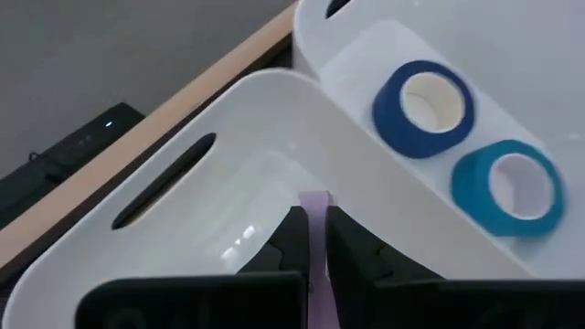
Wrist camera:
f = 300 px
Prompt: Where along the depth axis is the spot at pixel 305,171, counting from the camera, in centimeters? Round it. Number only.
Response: 18

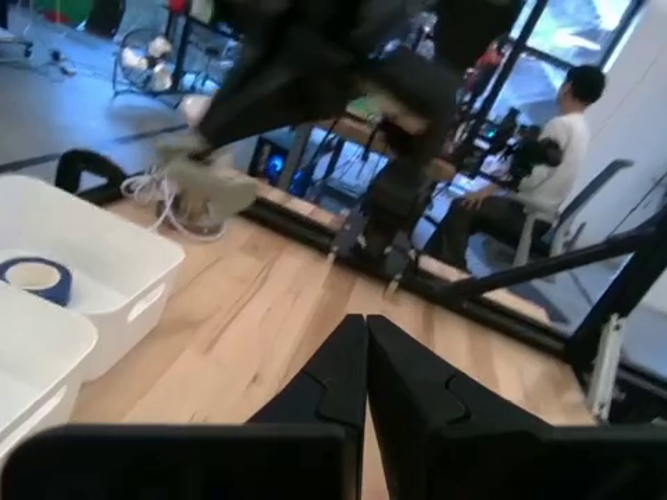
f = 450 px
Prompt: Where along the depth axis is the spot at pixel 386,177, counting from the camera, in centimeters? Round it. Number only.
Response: 65

